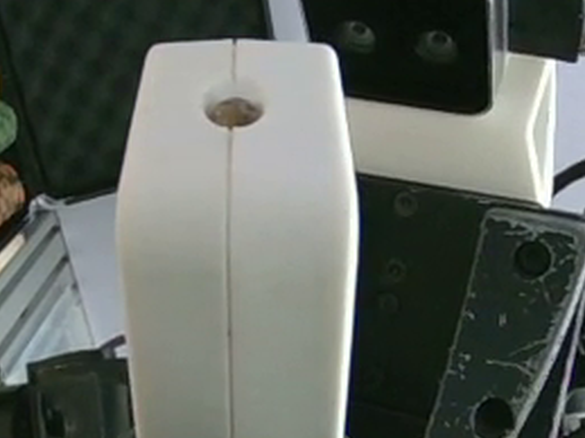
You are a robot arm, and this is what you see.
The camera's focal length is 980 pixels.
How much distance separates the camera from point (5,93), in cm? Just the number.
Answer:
71.1
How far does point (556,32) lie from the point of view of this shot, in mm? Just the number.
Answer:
211
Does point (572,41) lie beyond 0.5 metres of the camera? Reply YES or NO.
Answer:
NO
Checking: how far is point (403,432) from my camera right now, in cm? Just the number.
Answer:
21.0
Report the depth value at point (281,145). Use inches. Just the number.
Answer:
3.3
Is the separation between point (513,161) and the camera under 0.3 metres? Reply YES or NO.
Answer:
YES
